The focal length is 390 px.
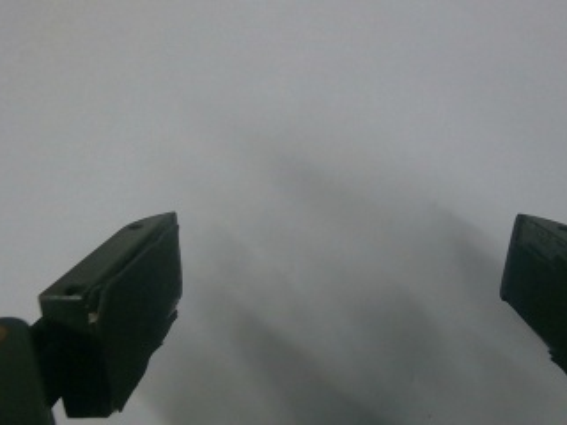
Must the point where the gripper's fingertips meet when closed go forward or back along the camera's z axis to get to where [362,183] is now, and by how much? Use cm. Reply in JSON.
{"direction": "forward", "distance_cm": 3.5}

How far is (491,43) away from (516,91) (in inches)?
1.19

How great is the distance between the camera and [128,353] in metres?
0.071

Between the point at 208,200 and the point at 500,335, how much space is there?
11.1 cm

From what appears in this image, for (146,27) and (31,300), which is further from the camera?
(146,27)

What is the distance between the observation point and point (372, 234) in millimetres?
138

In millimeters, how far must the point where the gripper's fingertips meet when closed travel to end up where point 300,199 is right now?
37

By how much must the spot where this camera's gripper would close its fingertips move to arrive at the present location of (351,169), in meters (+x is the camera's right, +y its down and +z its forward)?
(0.012, -0.023, 0.038)

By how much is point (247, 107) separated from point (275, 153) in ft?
0.089

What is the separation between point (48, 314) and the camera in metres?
0.063

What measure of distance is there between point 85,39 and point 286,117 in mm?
111

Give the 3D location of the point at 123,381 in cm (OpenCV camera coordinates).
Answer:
(-2.9, 3.0, 7.0)

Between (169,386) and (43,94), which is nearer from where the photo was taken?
(169,386)

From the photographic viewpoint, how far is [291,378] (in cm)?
11.9

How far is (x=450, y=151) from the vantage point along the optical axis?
0.151m

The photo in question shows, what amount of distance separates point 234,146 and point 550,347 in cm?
12.4

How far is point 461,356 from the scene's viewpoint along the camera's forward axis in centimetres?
11.8

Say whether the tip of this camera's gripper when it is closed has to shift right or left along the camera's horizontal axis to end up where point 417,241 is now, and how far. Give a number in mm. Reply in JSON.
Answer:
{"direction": "right", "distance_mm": 33}

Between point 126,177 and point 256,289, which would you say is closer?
point 256,289

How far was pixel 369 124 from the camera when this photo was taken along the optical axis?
0.159 m

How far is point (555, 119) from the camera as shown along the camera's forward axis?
0.154 meters

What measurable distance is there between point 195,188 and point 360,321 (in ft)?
0.258

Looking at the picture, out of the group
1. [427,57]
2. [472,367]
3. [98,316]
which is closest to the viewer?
[98,316]

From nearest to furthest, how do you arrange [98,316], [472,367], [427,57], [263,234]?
[98,316]
[472,367]
[263,234]
[427,57]

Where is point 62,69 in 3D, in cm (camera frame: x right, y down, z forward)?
(-10.3, -6.7, 18.4)

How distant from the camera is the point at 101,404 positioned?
0.221 ft

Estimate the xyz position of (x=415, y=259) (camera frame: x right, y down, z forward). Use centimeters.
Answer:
(4.6, 1.6, 13.2)
